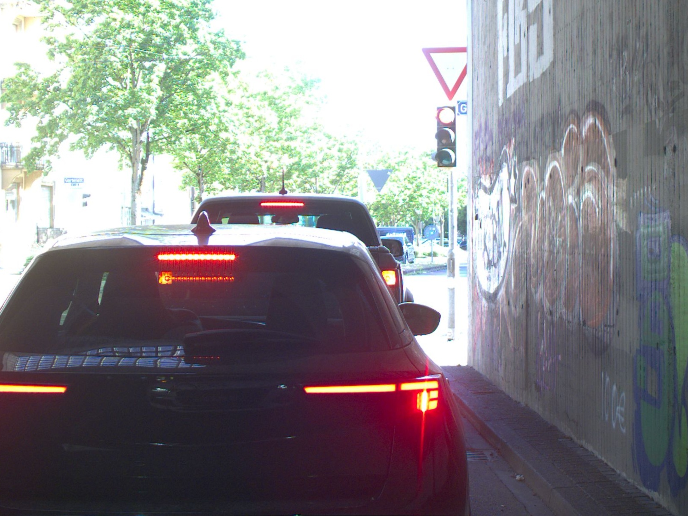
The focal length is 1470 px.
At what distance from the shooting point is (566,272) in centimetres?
1073

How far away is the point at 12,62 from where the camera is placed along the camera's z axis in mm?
61396

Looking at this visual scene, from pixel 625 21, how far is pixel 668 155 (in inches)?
51.8

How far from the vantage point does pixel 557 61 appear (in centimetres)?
1098

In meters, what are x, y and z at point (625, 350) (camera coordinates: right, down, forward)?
(1.66, 0.54, 8.69)

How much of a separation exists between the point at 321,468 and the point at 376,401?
255mm

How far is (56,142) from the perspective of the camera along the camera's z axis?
194 feet

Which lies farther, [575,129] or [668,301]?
[575,129]

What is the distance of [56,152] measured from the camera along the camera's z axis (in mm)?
58260

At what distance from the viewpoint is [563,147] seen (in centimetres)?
1078

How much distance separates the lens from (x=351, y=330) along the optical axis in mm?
4636

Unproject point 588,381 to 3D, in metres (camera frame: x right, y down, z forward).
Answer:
(1.63, 0.82, 9.86)

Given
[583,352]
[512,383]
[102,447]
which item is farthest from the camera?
[512,383]

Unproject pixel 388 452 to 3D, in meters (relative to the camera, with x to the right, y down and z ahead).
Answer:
(0.13, 0.58, 4.42)

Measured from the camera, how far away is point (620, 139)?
8.91 meters

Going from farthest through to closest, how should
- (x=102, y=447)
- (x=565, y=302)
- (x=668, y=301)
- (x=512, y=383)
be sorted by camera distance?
1. (x=512, y=383)
2. (x=565, y=302)
3. (x=668, y=301)
4. (x=102, y=447)

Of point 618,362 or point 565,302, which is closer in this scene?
point 618,362

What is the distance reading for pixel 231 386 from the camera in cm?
436

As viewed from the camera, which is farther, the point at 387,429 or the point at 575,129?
the point at 575,129

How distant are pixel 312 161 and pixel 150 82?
21.6m

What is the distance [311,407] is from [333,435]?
160 millimetres

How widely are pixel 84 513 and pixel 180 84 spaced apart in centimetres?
5363

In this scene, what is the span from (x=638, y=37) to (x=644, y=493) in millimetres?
2520
